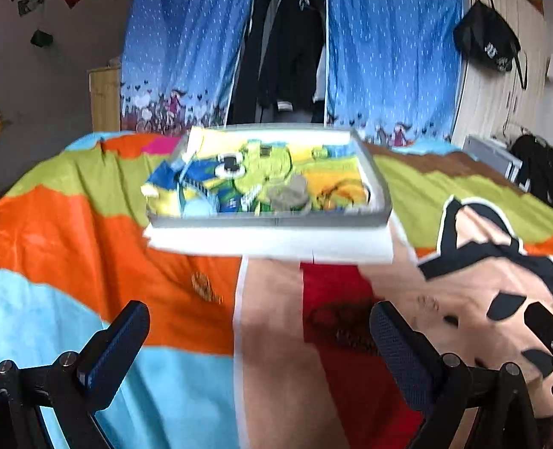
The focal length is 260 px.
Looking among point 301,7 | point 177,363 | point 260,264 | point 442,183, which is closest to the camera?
point 177,363

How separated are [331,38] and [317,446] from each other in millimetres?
1203

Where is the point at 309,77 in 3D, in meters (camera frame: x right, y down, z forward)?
(0.164, -0.688, 1.087)

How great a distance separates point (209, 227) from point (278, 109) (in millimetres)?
1005

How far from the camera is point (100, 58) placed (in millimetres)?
1663

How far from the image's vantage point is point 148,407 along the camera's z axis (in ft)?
0.51

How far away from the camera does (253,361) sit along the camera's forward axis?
21.1 centimetres

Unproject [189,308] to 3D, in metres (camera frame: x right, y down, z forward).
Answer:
(-0.090, 0.088, 0.254)

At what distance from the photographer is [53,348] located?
15.1 centimetres

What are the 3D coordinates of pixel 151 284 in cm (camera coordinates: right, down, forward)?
(-13.9, 6.8, 26.5)

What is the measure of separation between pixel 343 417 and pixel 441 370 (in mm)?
154

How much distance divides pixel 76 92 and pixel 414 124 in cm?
249.9

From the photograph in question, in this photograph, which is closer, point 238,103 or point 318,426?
point 318,426

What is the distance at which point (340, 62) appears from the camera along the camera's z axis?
36.20 inches

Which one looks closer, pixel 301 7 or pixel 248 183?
pixel 248 183

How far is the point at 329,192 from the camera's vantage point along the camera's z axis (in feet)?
1.31

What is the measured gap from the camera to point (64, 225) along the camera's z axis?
0.30 m

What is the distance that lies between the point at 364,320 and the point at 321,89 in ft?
3.77

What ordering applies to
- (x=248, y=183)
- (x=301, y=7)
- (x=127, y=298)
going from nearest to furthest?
(x=127, y=298) → (x=248, y=183) → (x=301, y=7)

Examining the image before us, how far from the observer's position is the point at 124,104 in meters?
1.03

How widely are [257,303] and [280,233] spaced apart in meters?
0.10

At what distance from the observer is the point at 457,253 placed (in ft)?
1.24

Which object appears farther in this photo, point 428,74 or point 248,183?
point 428,74
